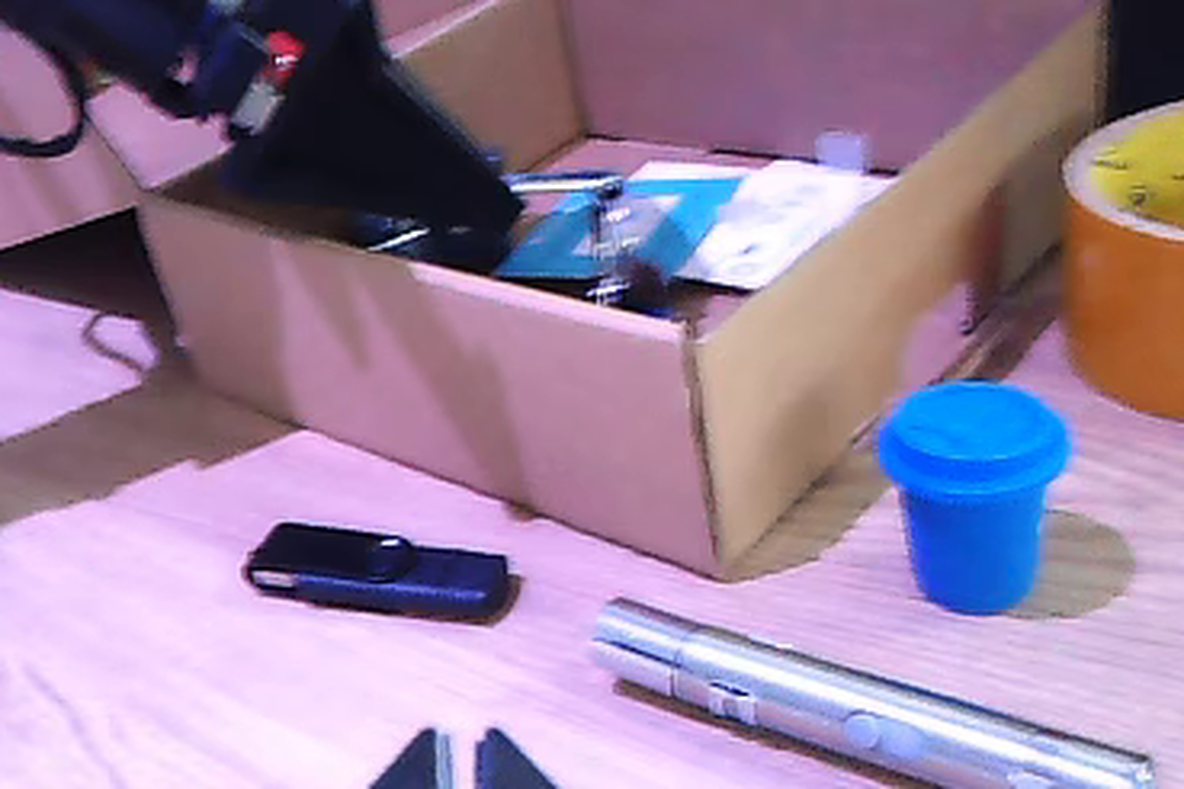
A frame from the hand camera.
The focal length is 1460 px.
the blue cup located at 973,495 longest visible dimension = 49 mm
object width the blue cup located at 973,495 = 32 mm
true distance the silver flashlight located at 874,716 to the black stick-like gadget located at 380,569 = 128 mm
